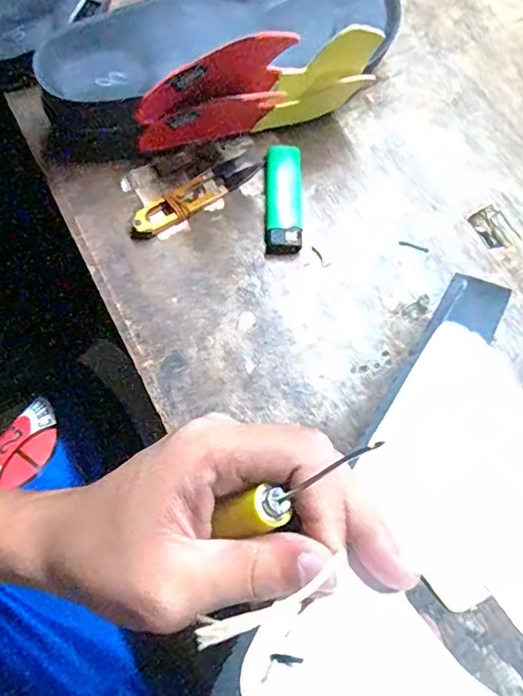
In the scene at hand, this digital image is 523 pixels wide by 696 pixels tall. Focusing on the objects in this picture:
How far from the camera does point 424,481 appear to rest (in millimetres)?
224

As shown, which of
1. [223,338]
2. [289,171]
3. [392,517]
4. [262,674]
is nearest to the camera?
[262,674]

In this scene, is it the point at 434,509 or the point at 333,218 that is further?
the point at 333,218

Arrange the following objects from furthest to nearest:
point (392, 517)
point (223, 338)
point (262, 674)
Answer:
point (223, 338), point (392, 517), point (262, 674)

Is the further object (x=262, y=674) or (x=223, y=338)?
(x=223, y=338)

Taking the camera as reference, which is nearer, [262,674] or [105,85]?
[262,674]

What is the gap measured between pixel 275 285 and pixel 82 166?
0.165 m

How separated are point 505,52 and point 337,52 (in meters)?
0.176

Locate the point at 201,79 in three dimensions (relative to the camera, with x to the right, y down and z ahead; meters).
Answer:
(-0.036, -0.159, 0.306)

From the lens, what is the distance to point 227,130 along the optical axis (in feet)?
1.208

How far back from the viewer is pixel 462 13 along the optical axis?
0.422 m

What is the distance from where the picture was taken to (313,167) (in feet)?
1.217

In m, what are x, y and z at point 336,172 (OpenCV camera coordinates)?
(0.053, -0.125, 0.372)

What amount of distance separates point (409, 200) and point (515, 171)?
3.21 inches

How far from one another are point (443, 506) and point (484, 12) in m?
0.405

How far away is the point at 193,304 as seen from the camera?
339 mm

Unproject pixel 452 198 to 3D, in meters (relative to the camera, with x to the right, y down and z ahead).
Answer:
(0.133, -0.105, 0.369)

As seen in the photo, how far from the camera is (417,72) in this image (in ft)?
1.320

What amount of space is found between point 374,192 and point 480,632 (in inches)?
10.94

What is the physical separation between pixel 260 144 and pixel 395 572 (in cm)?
30.5

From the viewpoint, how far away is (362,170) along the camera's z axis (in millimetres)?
374

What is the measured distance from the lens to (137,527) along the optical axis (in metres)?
0.185

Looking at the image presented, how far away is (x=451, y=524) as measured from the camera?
216 mm
